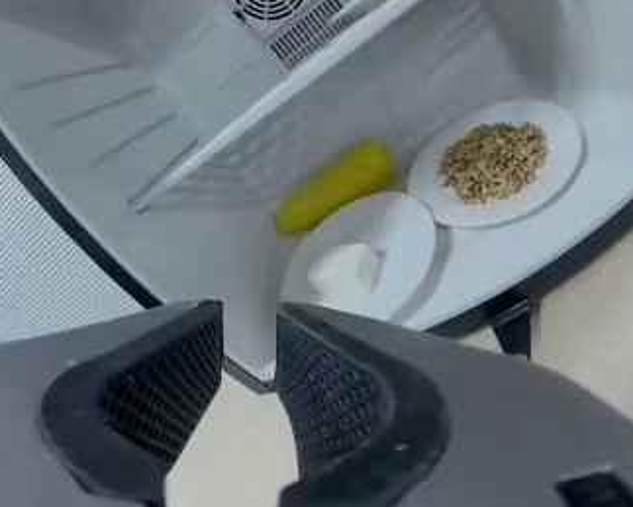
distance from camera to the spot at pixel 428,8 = 23.7 cm
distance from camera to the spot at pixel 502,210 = 20.4 cm
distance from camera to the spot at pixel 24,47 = 12.0 cm
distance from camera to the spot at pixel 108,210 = 17.2 cm
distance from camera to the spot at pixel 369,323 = 10.1 cm
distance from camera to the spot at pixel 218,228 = 27.8 cm
